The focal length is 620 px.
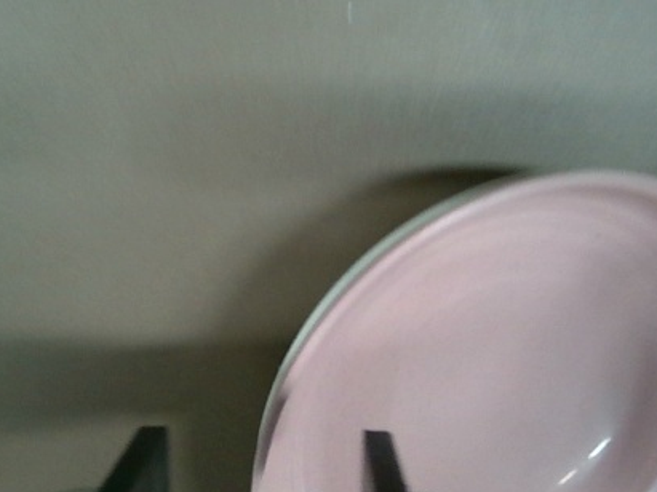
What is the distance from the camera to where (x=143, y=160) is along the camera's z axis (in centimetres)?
18.6

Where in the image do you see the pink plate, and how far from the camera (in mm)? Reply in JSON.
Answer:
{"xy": [537, 371], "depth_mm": 219}

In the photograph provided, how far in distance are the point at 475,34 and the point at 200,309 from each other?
125mm

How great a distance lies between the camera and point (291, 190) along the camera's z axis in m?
0.198

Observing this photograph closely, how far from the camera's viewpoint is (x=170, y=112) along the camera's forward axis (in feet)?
0.603

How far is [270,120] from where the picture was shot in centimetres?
19.1

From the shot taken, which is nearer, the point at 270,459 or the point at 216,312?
the point at 270,459

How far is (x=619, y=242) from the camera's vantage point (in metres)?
0.202

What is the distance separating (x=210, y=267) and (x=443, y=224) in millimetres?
75

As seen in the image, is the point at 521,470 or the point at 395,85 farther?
the point at 521,470

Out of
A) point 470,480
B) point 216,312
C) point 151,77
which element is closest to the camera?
point 151,77

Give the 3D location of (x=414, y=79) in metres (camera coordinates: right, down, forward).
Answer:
(0.027, -0.053, 0.198)

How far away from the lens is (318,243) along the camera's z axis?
0.672ft

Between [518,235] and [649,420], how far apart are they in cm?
9.3

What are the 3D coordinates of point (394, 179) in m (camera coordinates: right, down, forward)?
(0.021, -0.022, 0.205)

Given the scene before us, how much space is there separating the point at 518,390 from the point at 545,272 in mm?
44

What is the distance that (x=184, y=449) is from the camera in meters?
0.214

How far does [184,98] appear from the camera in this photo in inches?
7.23
